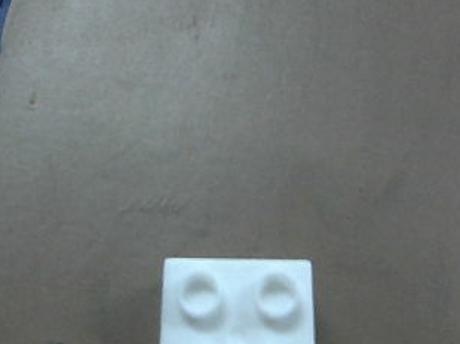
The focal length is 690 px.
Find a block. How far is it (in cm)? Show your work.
Location: (238, 323)
Opposite edges: (161, 339), (314, 342)
Apparent size = √((314 - 161)² + (342 - 339)²) = 153 px
Actual size ≈ 3.1 cm
Depth = focal length · actual size / apparent size = 690 · 3.1 / 153 = 14.0 cm
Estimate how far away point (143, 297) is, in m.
0.165
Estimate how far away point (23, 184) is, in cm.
17.6
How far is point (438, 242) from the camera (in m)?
0.170
